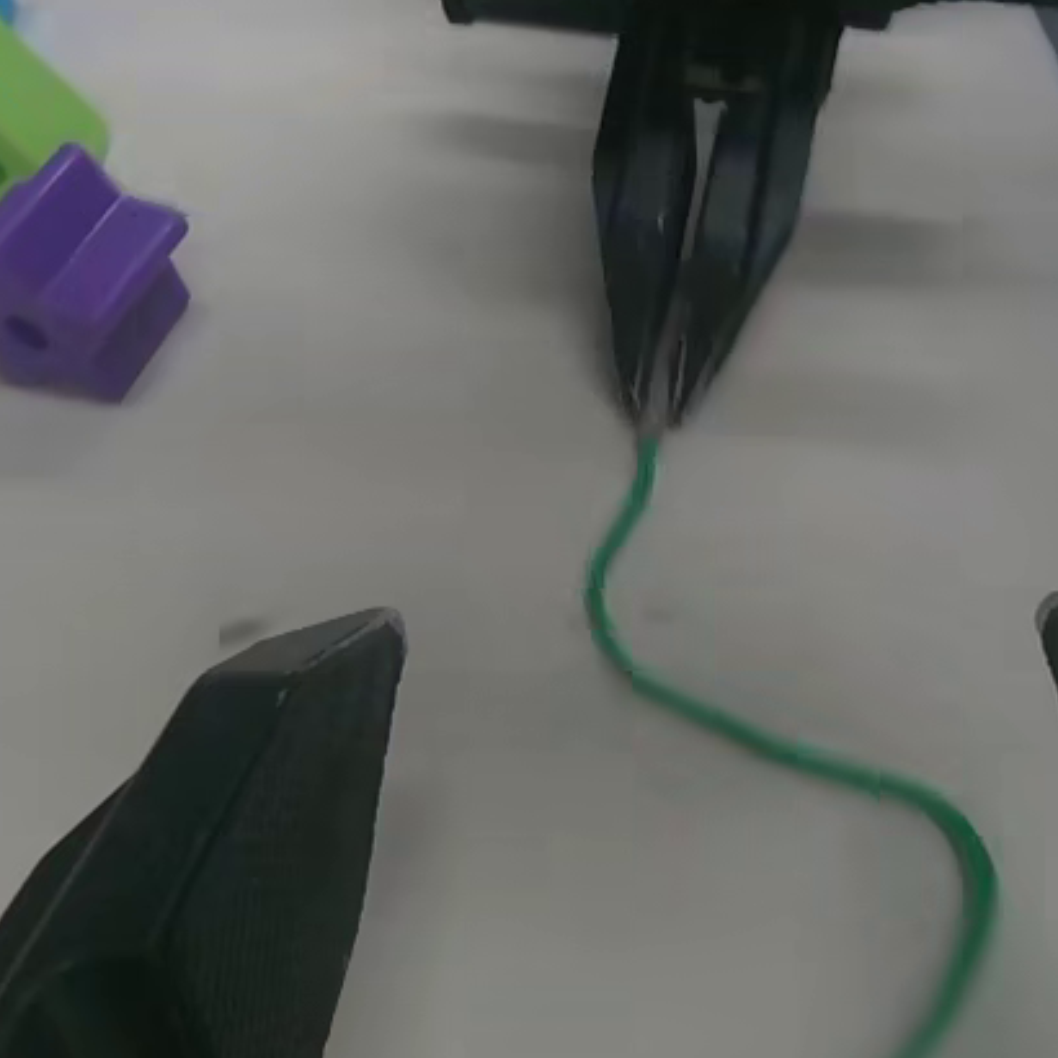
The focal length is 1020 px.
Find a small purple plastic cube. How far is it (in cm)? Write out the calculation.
Location: (73, 290)
Endpoints: (0, 375), (125, 195)
Size in the image = √((125 − 0)² + (375 − 195)²) = 219 px
Actual size ≈ 3.8 cm
Distance = focal length × actual size ÷ size in the image = 1020 × 3.8 ÷ 219 = 17.7 cm
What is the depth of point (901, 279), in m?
0.201
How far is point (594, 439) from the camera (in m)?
0.172
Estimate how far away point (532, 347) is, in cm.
18.5
